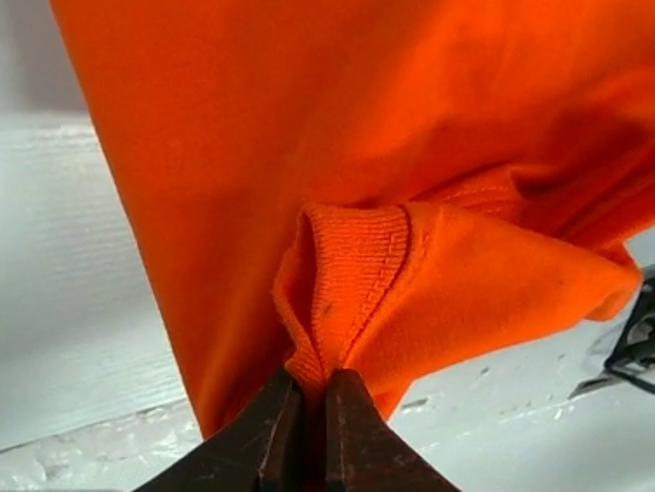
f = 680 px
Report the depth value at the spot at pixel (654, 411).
23.2 inches.
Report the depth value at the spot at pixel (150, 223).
6.0 inches.
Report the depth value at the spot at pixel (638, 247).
16.6 inches.
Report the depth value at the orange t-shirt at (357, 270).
5.4 inches.
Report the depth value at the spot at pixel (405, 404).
14.8 inches.
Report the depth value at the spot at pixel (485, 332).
6.4 inches.
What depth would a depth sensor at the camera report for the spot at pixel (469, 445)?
Close to 17.6 inches.
